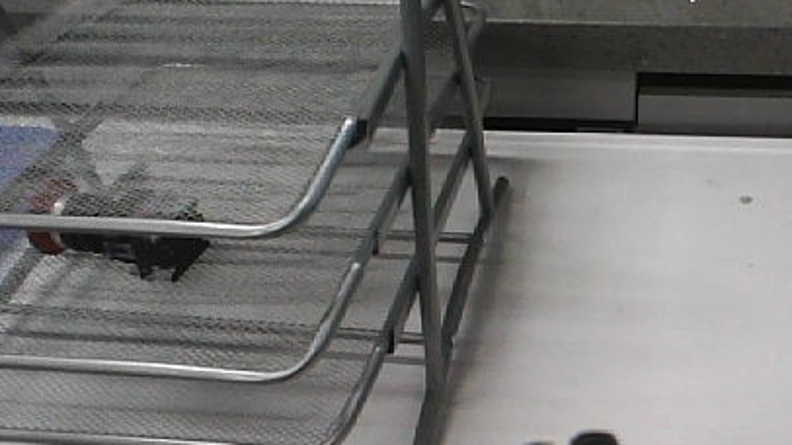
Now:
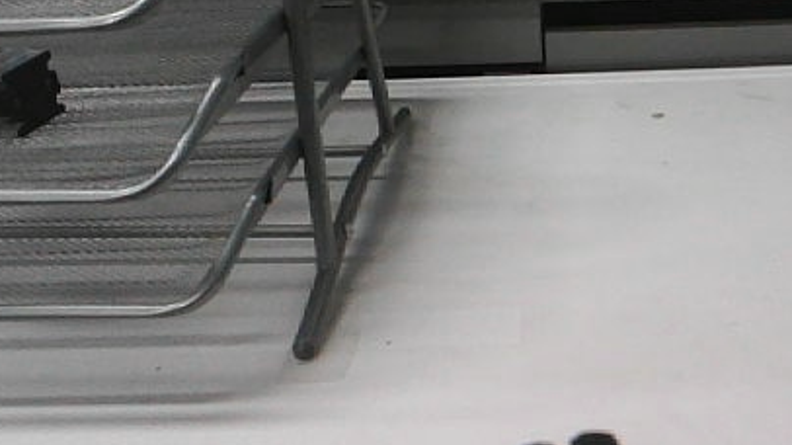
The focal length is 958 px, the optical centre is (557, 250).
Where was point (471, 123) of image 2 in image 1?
[565, 196]
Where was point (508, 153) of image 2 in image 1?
[599, 238]
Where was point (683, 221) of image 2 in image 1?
[765, 341]
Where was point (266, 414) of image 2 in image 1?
out of view
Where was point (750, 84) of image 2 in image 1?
out of view
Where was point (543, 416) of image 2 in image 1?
out of view
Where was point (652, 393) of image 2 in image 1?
out of view
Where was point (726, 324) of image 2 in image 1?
out of view
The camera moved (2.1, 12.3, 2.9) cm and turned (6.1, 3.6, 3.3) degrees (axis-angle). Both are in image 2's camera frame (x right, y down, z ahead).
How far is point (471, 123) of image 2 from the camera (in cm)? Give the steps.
Same point in image 1: (565, 196)
Lens distortion: small
Without the rotation = (565, 196) rotated by (-6.1, -3.6, -3.3) degrees = (505, 299)
Disparity in y = 299 − 123 = 176 px
Pixels from centre = 299 − 250 = 49 px
Depth = (focal length × move down − pixels from centre × move ahead) / disparity = (958 × 12.3 − 49 × 2.9) / 176 = (11783.4 − 142.1) / 176 = 11641.3 / 176 = 66.1 cm
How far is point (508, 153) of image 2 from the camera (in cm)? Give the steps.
Same point in image 1: (599, 238)
Lens distortion: small
Without the rotation = (599, 238) rotated by (-6.1, -3.6, -3.3) degrees = (541, 340)
Disparity in y = 340 − 153 = 187 px
Pixels from centre = 340 − 250 = 90 px
Depth = (focal length × move down − pixels from centre × move ahead) / disparity = (958 × 12.3 − 90 × 2.9) / 187 = (11783.4 − 261) / 187 = 11522.4 / 187 = 61.6 cm
